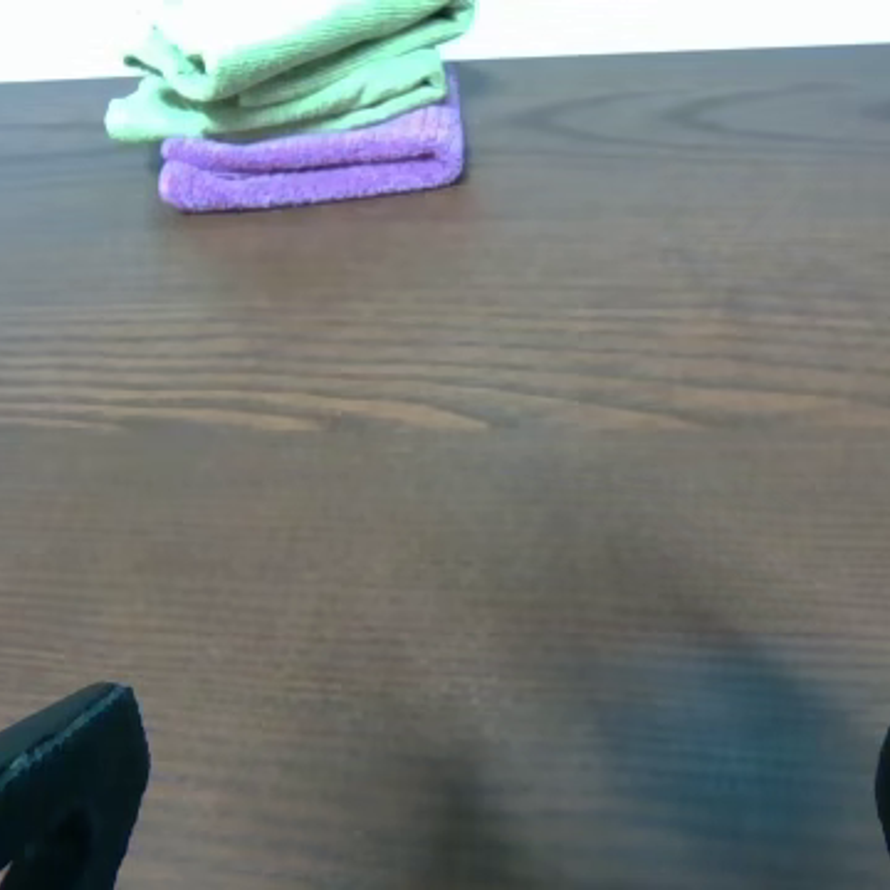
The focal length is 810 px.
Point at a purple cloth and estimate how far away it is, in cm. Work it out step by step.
Pixel: (396, 156)
Edge pixels: (163, 197), (461, 124)
Span in the image = sqrt((461 - 163)^2 + (197 - 124)^2) = 307 px
True span: about 15.4 cm
Depth = focal length * true span / span in the image = 810 * 15.4 / 307 = 40.6 cm
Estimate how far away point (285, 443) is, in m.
0.289
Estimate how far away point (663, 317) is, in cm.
32.6
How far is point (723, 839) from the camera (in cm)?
18.5
